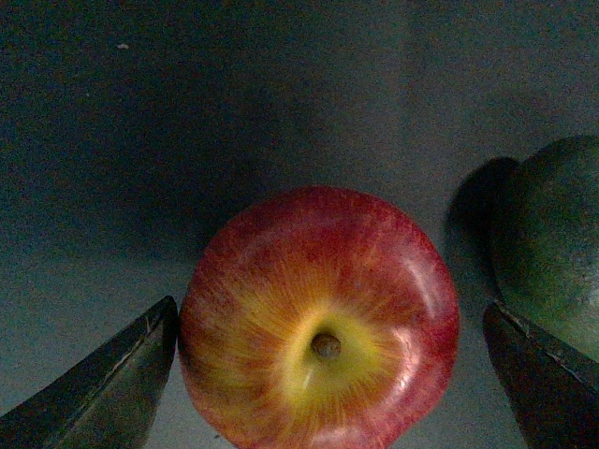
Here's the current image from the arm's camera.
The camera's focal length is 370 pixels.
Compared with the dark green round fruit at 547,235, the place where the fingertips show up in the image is lower.
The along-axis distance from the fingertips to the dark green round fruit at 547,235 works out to 2.9 centimeters.
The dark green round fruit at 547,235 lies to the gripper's right.
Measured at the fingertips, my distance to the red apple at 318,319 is 1.3 centimeters.
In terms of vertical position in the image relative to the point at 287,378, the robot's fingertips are further up.
